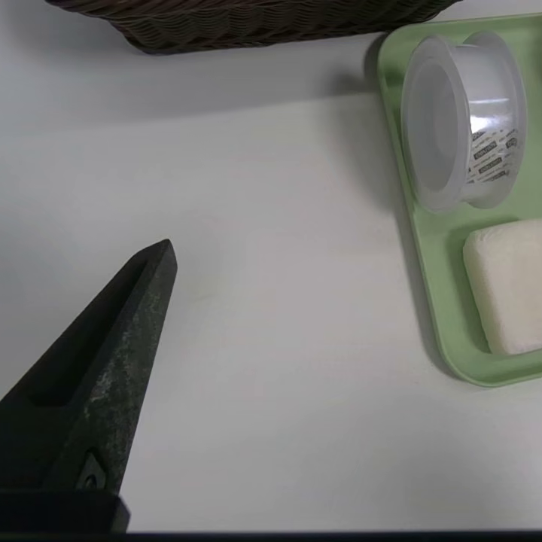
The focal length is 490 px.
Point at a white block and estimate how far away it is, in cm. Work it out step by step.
Position in the image: (526, 324)
Edge pixels: (505, 224), (531, 351)
Size in pixels = √((531 - 505)² + (351 - 224)²) = 130 px
True size ≈ 8.4 cm
Distance = focal length · true size / size in pixels = 490 · 8.4 / 130 = 31.7 cm
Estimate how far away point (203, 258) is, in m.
0.329
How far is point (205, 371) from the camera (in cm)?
31.6
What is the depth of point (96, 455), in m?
0.077
